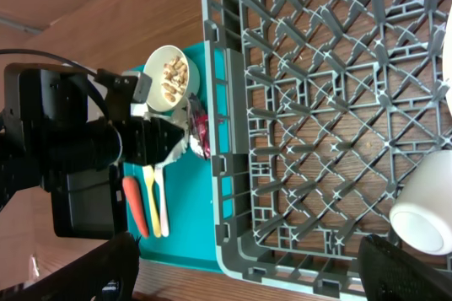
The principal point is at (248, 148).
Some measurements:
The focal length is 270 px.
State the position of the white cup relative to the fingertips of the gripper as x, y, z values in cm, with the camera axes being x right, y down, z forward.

(17.0, 1.1, 14.0)

